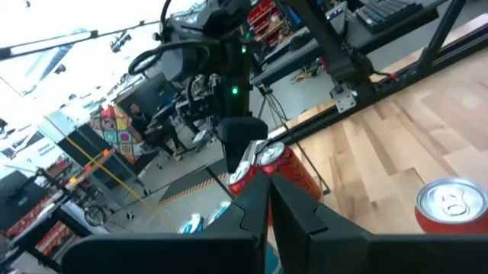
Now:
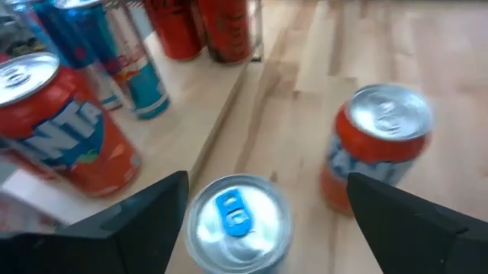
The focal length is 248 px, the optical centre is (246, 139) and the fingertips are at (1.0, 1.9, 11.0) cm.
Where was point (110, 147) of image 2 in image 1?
out of view
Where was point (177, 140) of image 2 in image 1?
out of view
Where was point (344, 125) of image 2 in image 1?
[426, 221]
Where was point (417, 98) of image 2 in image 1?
[469, 183]
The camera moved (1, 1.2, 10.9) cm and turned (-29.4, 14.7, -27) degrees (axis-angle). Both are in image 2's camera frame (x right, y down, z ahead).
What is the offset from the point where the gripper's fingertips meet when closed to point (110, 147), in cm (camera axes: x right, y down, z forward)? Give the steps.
Match in image 1: out of view, so can't triangulate
Estimated depth ~ 20.6 cm
Right of the camera = (x - centre x) * depth / focal length = (110 - 246) * 20.6 / 248 = -11.3 cm
Down from the camera = (y - centre y) * depth / focal length = (147 - 139) * 20.6 / 248 = 0.7 cm
Offset = (right, down, depth) - fingertips = (-11.3, 0.7, 20.6) - (1.0, 1.9, 11.0) = (-12.3, -1.2, 9.6) cm
Between the fingers? no
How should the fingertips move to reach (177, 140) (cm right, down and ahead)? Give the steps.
Match in image 1: out of view, so can't triangulate
Estimated depth ~ 27.4 cm
Right of the camera = (x - centre x) * depth / focal length = (177 - 246) * 27.4 / 248 = -7.6 cm
Down from the camera = (y - centre y) * depth / focal length = (140 - 139) * 27.4 / 248 = 0.1 cm
Offset = (right, down, depth) - fingertips = (-7.6, 0.1, 27.4) - (1.0, 1.9, 11.0) = (-8.6, -1.8, 16.4) cm
Between the fingers? no
